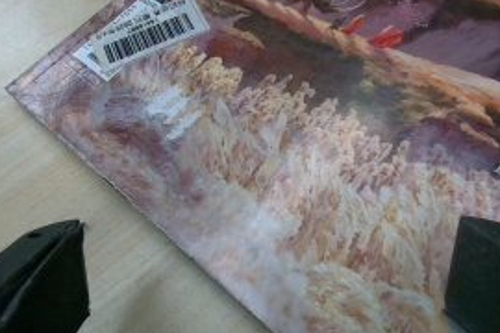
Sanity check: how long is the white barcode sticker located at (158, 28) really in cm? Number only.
4.3

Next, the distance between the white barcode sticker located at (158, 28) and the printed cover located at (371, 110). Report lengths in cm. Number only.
8.7

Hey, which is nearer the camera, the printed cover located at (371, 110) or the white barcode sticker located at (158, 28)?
printed cover

